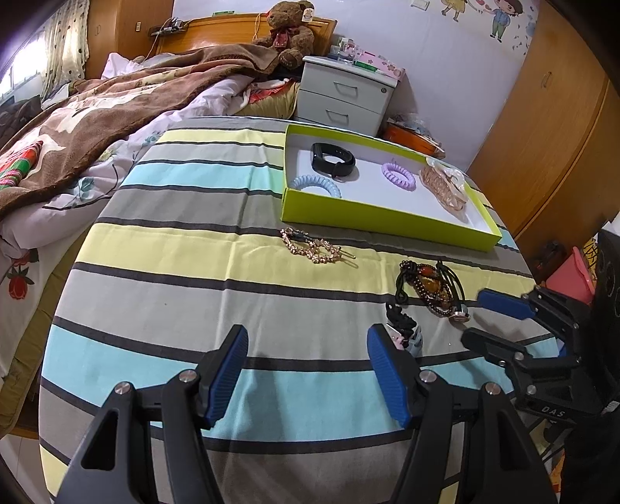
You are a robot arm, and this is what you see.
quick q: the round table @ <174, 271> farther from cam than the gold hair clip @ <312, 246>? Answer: No.
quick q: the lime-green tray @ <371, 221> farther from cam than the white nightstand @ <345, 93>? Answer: No.
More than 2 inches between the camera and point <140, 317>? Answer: Yes.
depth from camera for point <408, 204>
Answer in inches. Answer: ~10.3 inches.
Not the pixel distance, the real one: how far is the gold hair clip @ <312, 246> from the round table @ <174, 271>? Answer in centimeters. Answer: ~10.9 centimeters.
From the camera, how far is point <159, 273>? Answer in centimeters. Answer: ~15.0 centimeters.
